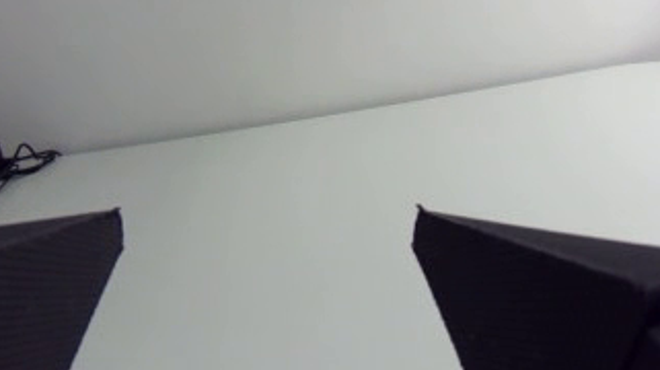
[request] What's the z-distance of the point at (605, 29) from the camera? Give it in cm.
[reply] That's 82.4 cm.
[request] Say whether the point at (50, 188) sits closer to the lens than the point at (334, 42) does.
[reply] Yep.
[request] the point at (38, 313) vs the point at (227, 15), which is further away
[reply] I think the point at (227, 15).
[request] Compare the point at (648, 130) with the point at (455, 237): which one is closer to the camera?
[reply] The point at (455, 237).
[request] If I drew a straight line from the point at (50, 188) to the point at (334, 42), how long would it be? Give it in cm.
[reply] Roughly 52.2 cm in a straight line.
